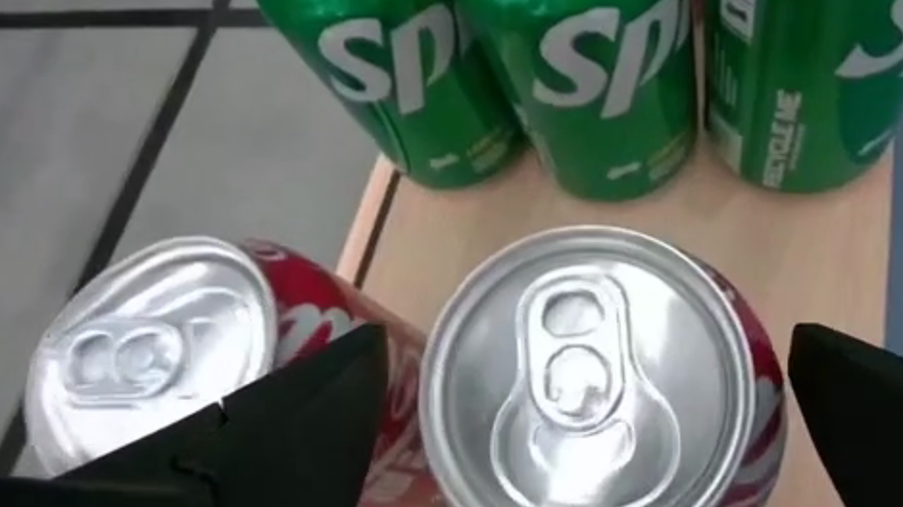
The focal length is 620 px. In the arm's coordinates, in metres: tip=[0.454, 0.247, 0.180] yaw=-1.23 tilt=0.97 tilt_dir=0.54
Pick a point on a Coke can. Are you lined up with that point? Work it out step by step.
Coke can: at (583, 394)
Going straight down, the gripper lands at: (589, 351)
Error right in the image ≈ 0.002 m
Error up in the image ≈ -0.013 m
Image right, in the arm's axes = (cos(yaw), sin(yaw)) = (cos(-1.23), sin(-1.23)) = (0.334, -0.942)
Image up, in the arm's axes = (-sin(yaw), cos(yaw)) = (0.942, 0.334)
Move = error right × image right + error up × image up = 0.002 × (0.334, -0.942) + (-0.013) × (0.942, 0.334) = (-0.012, -0.006) m
Target = tip + move = (0.454, 0.247) + (-0.012, -0.006) = (0.442, 0.241) m
Distance to move = √((-0.012)² + (-0.006)²) = 0.013 m
Lined up (within 0.02 m)? 0.013 < 0.02, so yes
